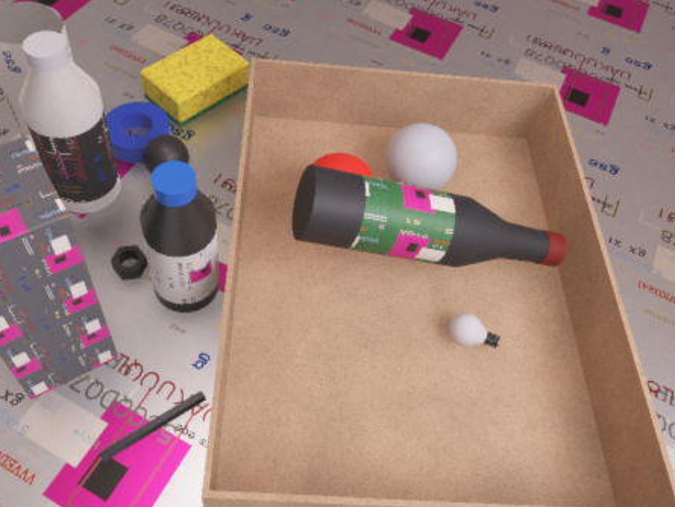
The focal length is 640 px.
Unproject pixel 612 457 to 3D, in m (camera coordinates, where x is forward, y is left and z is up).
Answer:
(0.491, -0.205, -0.152)

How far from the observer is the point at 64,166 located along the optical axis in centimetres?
51.5

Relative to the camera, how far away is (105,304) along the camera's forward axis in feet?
1.708

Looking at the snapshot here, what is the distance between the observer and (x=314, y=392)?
50.0 cm

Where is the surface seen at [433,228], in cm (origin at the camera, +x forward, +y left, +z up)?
(49.5, -7.3, 1.9)

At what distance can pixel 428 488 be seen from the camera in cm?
47.1

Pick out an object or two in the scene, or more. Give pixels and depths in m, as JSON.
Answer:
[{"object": "bottle", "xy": [181, 239], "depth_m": 0.444}, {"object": "box", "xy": [14, 263], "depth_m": 0.349}]

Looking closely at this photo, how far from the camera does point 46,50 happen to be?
1.466ft

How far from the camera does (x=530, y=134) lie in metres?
0.681

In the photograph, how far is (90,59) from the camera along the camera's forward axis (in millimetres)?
680

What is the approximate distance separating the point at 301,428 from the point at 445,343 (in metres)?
0.142

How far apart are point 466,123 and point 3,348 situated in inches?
19.01

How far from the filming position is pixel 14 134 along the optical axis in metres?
0.609

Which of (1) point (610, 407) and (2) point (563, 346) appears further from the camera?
(2) point (563, 346)

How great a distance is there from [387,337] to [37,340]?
269 mm

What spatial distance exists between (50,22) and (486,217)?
39.9 cm
